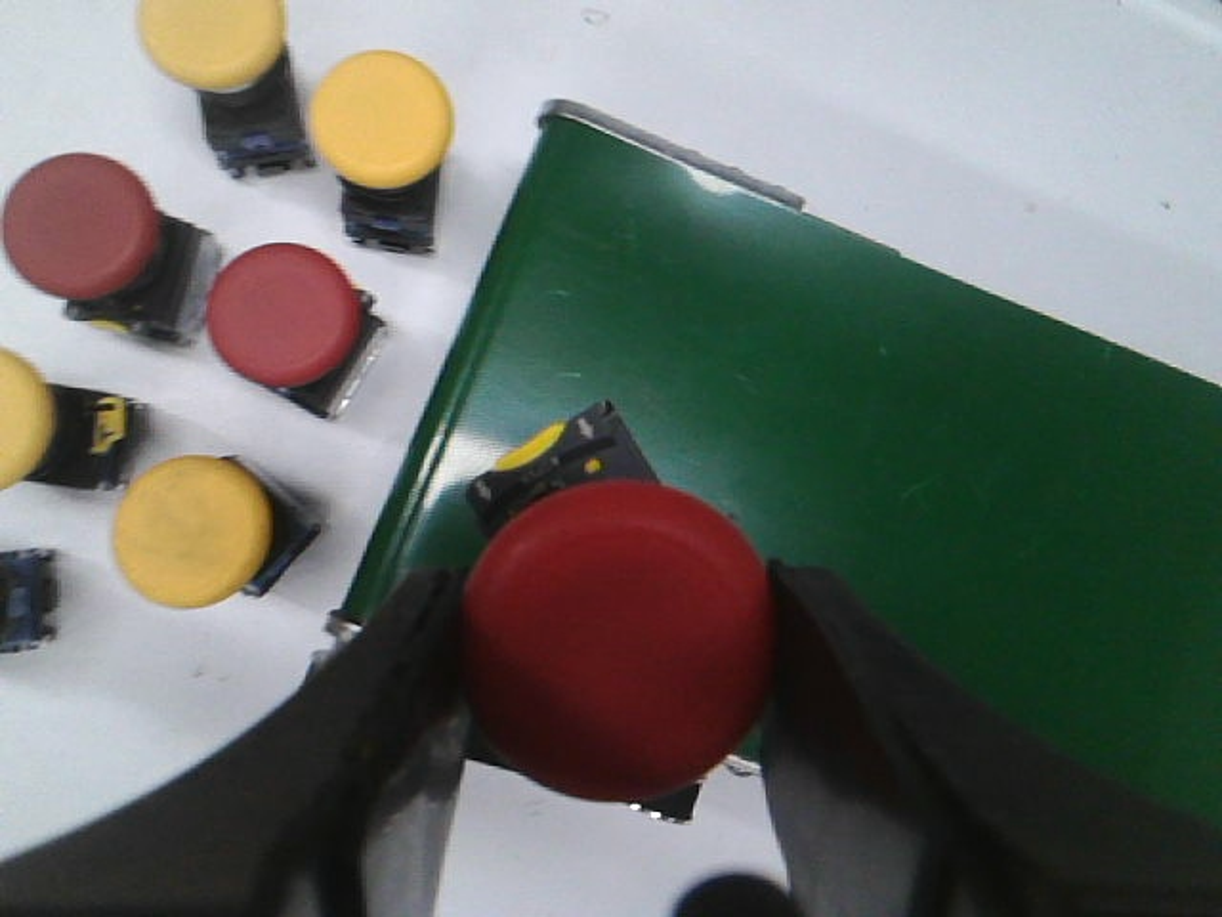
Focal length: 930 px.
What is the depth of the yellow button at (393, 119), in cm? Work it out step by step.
Physical size ≈ 3.7 cm
Edges: (312, 119), (451, 119)
Size in pixels = 451 - 312 = 139 px
Depth = focal length * physical size / size in pixels = 930 * 3.7 / 139 = 24.8 cm
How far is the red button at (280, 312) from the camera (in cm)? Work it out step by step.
Physical size ≈ 3.8 cm
Edges: (231, 263), (335, 367)
Size in pixels = sqrt((335 - 231)^2 + (367 - 263)^2) = 147 px
Depth = focal length * physical size / size in pixels = 930 * 3.8 / 147 = 24.0 cm
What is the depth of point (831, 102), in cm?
35.6
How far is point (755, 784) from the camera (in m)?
0.327
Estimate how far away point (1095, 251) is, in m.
0.364
